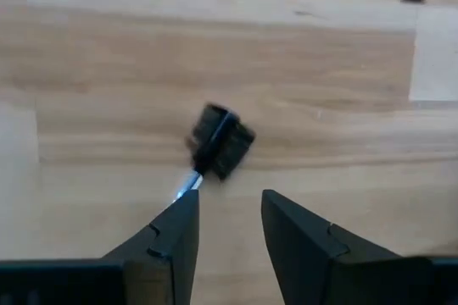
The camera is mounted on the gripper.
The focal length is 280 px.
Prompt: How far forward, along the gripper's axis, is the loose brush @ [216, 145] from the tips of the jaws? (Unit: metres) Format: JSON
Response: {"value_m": 0.018}

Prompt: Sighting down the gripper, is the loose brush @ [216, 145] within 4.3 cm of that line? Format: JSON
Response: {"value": true}

